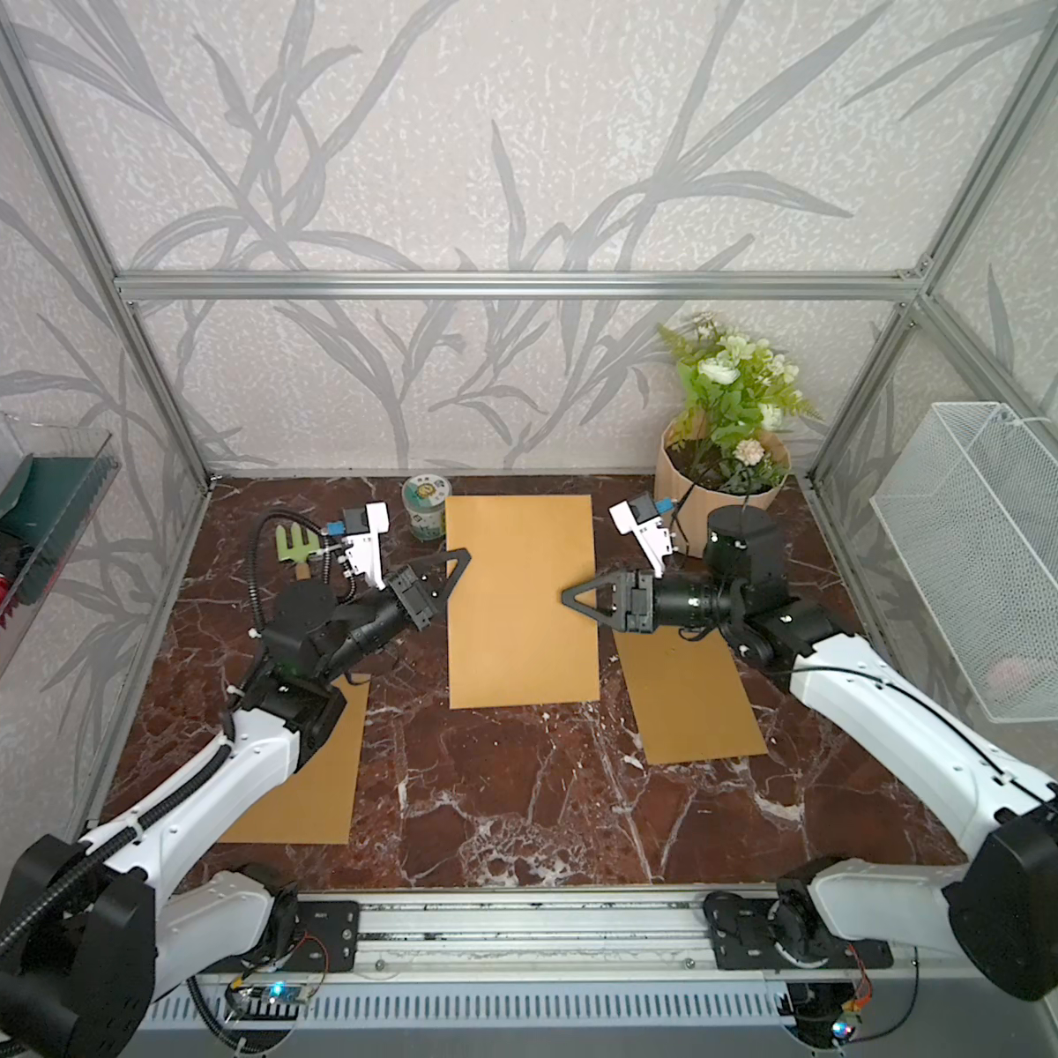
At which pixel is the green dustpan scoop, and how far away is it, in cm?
(43, 500), 76.7 cm
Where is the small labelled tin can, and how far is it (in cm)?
(426, 495), 108.6 cm
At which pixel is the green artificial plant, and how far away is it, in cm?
(738, 398), 92.6 cm
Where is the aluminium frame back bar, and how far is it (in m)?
(530, 283), 0.970 m
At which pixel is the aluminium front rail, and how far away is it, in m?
(631, 934), 0.764 m
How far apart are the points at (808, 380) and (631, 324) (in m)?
0.339
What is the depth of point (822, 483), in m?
1.254
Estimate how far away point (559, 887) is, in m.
0.791
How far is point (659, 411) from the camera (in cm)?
117.4
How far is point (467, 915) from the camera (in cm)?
77.9
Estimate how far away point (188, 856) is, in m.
0.473
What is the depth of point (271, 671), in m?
0.642
